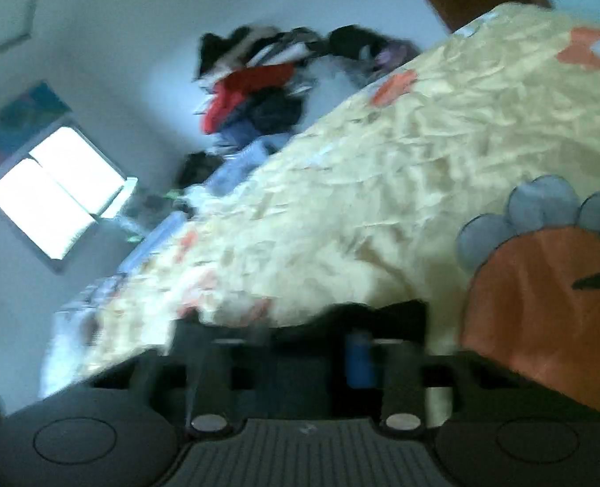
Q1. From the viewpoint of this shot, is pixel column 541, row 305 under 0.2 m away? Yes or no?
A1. yes

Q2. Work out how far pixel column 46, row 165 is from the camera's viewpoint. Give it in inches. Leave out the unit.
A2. 85.4

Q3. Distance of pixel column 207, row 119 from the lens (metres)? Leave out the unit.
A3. 2.056

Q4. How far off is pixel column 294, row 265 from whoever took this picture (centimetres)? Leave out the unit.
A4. 30.6

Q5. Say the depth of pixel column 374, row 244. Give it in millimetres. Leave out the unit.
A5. 233

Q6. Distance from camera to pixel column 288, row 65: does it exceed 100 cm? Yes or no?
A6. yes

